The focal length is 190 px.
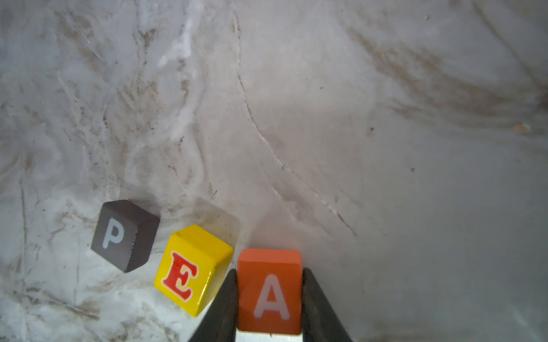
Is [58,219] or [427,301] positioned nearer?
[427,301]

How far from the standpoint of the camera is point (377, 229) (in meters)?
0.090

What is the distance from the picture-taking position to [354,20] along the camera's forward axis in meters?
0.095

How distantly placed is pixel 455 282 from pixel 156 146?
0.169 meters

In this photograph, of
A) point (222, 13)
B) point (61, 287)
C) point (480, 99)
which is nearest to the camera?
point (480, 99)

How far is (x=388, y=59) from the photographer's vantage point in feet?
0.297

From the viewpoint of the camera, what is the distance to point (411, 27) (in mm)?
88

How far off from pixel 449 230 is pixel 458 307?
0.030 metres

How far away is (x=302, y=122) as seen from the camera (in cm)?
10.0

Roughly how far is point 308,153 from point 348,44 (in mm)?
54

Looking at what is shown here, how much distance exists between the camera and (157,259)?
121 mm

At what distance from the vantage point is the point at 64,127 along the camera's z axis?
14.5cm

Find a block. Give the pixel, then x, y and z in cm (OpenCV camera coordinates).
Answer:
(270, 293), at (0.0, 5.1, 8.4)

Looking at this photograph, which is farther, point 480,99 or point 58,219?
point 58,219

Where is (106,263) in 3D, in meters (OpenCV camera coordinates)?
(-0.112, 0.060, 0.132)

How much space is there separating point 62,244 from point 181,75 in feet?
0.488

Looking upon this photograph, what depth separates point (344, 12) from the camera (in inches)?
3.78

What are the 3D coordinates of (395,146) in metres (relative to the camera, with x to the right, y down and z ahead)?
(0.058, -0.010, 0.089)
